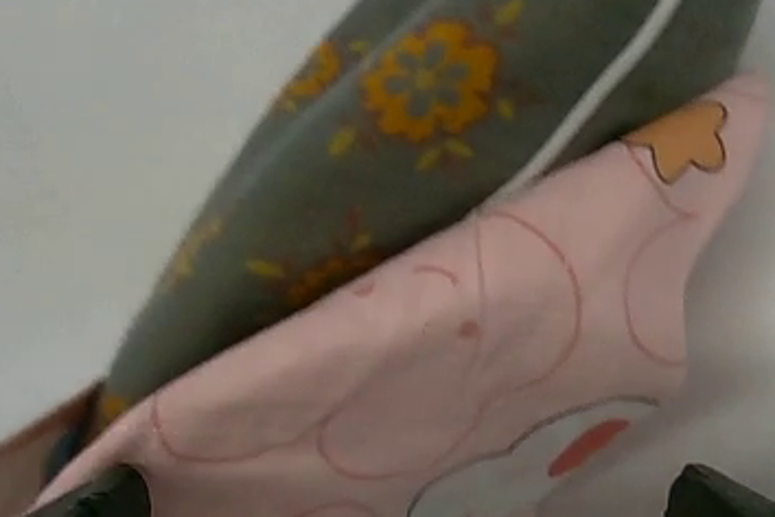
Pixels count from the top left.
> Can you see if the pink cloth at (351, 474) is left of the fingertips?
Yes
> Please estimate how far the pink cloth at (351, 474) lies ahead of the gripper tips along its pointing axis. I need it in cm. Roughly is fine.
Around 1 cm forward.
